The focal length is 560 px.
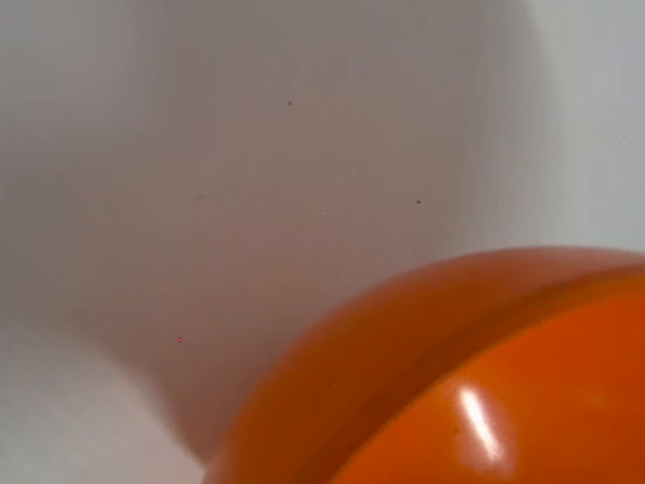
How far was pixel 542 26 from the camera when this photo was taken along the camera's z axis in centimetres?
18.8

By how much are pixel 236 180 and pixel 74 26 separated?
0.151ft

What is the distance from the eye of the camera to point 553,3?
189mm

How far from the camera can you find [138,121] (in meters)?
0.10

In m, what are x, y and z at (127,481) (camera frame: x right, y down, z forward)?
(-0.043, 0.048, 0.117)

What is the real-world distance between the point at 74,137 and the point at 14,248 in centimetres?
2.2

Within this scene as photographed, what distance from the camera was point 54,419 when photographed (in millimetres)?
103

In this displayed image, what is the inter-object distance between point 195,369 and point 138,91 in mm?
58

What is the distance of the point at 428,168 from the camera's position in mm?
164

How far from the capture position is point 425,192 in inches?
6.47

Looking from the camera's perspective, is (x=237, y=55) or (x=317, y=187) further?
(x=317, y=187)

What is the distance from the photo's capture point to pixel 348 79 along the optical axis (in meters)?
0.14

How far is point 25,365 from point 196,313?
0.123 feet

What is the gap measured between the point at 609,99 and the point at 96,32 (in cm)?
18.2

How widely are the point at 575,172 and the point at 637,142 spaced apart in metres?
0.04

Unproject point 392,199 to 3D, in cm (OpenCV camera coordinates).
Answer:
(1.6, -1.1, 15.7)

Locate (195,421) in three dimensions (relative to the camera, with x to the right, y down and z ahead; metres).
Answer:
(-0.030, 0.038, 0.126)

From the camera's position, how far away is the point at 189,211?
4.58 inches

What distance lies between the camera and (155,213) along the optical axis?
4.37 inches
